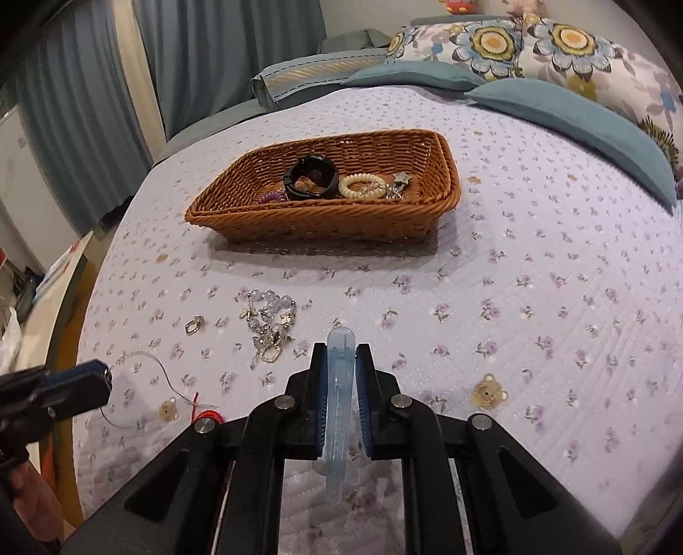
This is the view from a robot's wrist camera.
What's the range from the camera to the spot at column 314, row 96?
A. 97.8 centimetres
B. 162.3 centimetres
A
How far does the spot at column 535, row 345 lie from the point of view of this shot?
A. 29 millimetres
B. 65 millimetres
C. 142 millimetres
C
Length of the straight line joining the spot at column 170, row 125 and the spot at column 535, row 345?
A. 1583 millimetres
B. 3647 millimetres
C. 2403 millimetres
C
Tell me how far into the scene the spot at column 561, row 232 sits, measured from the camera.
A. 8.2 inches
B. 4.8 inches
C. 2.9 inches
A
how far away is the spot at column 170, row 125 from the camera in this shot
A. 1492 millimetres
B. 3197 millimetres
A
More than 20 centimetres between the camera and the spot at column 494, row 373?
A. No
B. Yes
A
